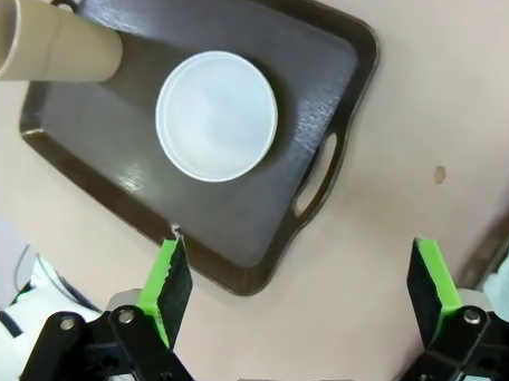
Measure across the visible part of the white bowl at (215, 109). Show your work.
Physical size ≈ 11.3 cm
Edge pixels: (171, 160), (259, 72)
Apparent size = √((259 - 171)² + (160 - 72)²) = 124 px
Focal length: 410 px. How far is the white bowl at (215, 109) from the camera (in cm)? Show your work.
Distance from the camera = focal length × physical size / apparent size = 410 × 11.3 / 124 = 37.4 cm
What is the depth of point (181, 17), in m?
0.412
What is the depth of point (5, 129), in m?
0.506
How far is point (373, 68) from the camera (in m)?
0.338
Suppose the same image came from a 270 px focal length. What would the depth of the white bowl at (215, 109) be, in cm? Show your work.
Distance from the camera = focal length × physical size / apparent size = 270 × 11.3 / 124 = 24.6 cm
